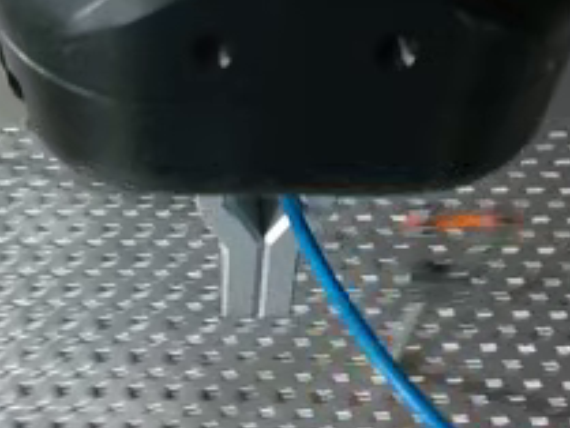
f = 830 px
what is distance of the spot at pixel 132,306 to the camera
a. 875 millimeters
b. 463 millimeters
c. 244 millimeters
b
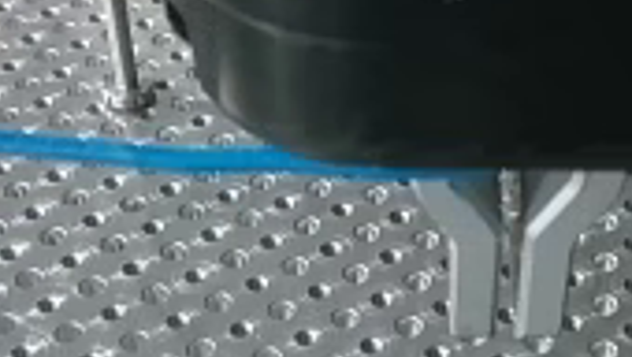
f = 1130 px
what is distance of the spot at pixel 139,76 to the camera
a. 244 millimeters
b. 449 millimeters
b
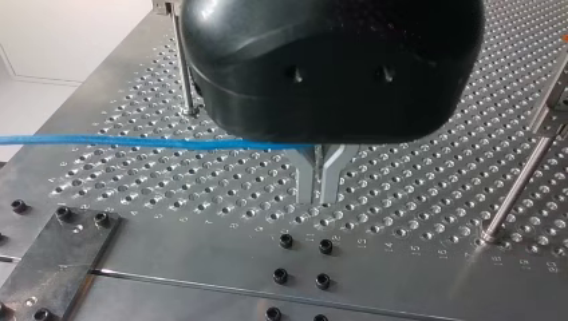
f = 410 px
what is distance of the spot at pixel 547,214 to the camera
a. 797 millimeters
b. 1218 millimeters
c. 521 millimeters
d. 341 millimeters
d
